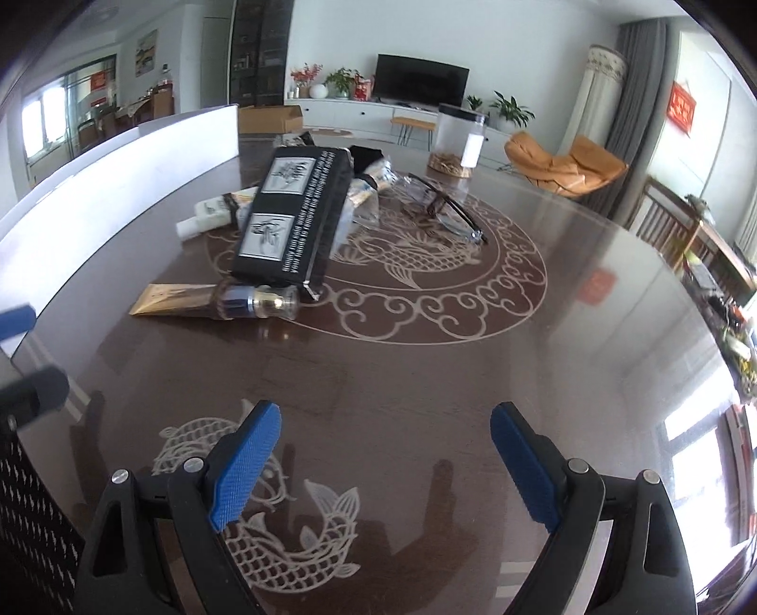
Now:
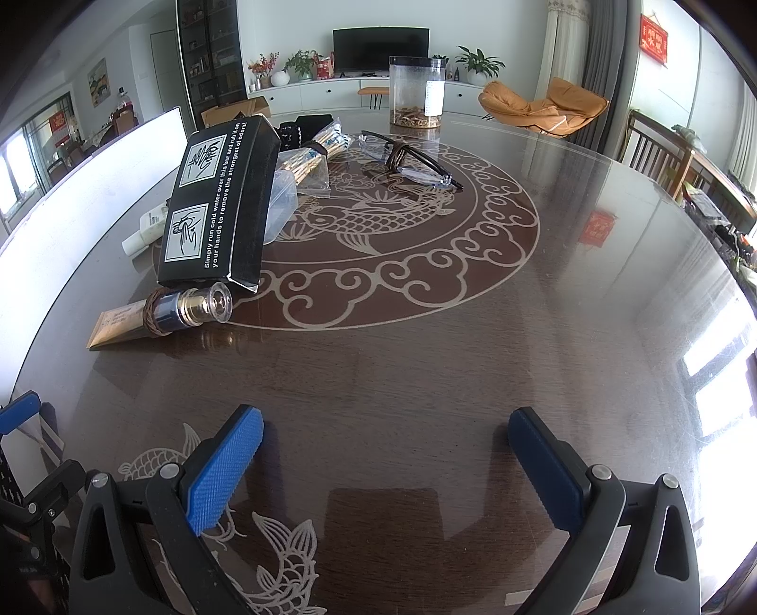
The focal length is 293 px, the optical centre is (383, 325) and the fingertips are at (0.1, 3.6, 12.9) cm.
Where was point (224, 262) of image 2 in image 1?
[303, 270]
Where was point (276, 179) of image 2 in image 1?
[344, 206]
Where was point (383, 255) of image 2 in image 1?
[423, 290]
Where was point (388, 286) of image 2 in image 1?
[426, 316]
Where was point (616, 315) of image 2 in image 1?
[605, 373]
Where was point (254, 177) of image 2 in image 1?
[336, 204]
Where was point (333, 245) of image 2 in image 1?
[382, 273]
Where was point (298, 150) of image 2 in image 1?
[354, 180]
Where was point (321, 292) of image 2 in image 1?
[372, 311]
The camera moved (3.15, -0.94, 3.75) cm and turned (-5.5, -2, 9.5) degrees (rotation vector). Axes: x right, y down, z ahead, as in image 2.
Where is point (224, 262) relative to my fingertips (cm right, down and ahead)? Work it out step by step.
Same point in image 1: (303, 270)
Lens distortion: too large to triangulate
Depth ≈ 12.8 cm
Right of the camera ≈ -7.9 cm
Down from the camera ≈ -3.1 cm
From the fingertips = (right, down, depth) - fingertips = (-7.9, -3.1, 12.8) - (0.1, 3.6, 12.9) = (-8.0, -6.7, -0.1) cm
Would closing now pinch that exact spot? no
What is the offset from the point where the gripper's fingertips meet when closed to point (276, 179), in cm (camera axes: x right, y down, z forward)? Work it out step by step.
Same point in image 1: (344, 206)
Lens distortion: too large to triangulate
Depth ≈ 18.2 cm
Right of the camera ≈ -7.7 cm
Down from the camera ≈ -10.5 cm
From the fingertips = (right, down, depth) - fingertips = (-7.7, -10.5, 18.2) - (0.1, 3.6, 12.9) = (-7.8, -14.1, 5.3) cm
Would closing now pinch that exact spot? no
